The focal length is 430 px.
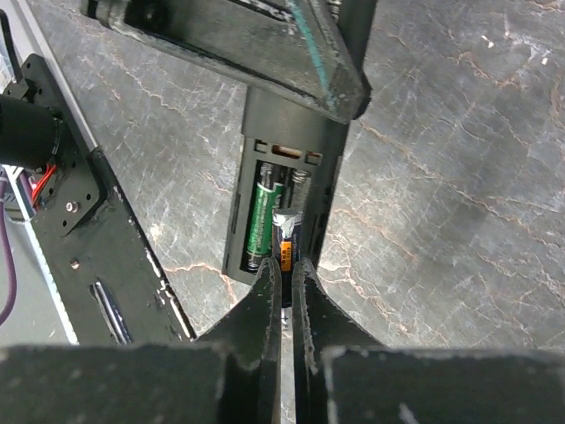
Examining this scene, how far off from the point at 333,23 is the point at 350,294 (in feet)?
0.61

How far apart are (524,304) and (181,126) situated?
0.925ft

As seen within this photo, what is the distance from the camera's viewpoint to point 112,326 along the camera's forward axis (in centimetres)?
37.5

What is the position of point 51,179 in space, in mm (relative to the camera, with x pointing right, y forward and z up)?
(-225, 426, 32)

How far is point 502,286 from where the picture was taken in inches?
9.40

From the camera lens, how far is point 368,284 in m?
0.28

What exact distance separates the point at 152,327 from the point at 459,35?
1.025 ft

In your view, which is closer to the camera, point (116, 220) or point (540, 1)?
point (540, 1)

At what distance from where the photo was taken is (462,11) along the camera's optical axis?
0.26 metres

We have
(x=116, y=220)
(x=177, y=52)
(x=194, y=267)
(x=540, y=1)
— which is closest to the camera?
(x=177, y=52)

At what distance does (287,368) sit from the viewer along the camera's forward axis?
75 millimetres

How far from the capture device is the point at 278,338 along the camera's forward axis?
8.3cm

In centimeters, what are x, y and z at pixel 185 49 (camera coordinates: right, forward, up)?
(-3.1, 13.9, 5.2)

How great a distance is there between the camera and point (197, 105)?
0.36 meters

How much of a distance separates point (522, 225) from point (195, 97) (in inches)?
10.24

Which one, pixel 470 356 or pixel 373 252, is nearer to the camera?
pixel 470 356

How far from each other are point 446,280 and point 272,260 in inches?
6.06

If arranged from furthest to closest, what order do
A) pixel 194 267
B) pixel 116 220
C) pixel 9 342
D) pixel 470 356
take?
1. pixel 9 342
2. pixel 116 220
3. pixel 194 267
4. pixel 470 356

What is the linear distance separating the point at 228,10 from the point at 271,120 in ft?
0.12

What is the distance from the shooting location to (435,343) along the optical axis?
25.3 centimetres

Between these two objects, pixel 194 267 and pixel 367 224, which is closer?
pixel 367 224

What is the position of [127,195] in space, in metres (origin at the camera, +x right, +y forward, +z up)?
(-0.137, 0.388, 0.015)

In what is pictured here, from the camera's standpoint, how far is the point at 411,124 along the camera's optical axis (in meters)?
0.27
